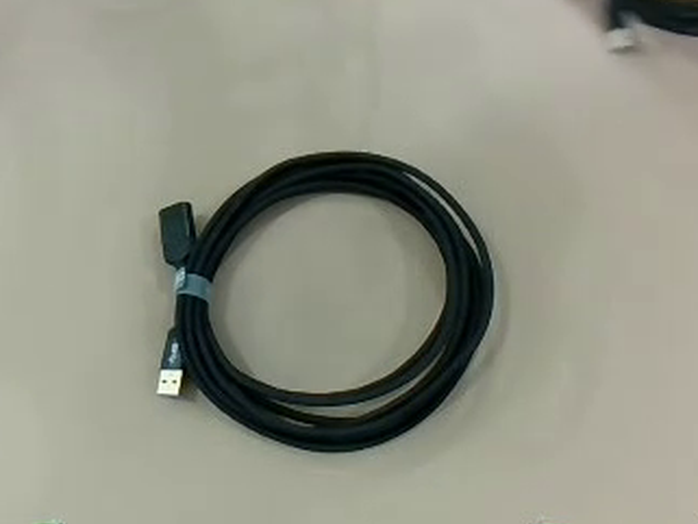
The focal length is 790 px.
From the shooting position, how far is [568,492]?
0.35m

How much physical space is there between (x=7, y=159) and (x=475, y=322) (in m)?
0.28

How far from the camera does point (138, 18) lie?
46.5cm

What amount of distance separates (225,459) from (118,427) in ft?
0.18

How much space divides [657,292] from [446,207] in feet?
0.39

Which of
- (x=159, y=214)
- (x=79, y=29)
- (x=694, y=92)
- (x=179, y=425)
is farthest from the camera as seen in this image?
(x=79, y=29)

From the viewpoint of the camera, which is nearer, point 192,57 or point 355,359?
point 355,359

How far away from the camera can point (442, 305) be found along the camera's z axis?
1.245ft

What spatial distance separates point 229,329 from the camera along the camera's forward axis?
1.264 ft

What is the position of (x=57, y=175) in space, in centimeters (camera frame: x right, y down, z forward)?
(-16.4, -5.2, 42.4)

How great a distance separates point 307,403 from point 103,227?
15.0cm

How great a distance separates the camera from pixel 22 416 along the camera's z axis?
0.37 metres

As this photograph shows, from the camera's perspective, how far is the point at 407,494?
35.2 centimetres

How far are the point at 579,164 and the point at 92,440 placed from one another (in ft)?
0.96

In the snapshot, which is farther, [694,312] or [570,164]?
[570,164]

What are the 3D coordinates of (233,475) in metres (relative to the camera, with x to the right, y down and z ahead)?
(-0.054, 0.100, 0.358)

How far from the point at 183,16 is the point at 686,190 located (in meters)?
0.31

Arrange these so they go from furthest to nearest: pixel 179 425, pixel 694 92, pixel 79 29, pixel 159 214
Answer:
pixel 79 29, pixel 694 92, pixel 159 214, pixel 179 425

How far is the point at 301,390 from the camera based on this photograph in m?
0.37

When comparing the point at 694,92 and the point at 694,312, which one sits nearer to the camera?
the point at 694,312

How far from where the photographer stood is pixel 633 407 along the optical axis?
36.6 centimetres

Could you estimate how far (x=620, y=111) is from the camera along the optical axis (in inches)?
16.88

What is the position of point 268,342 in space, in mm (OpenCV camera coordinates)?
(-39, 39, 382)
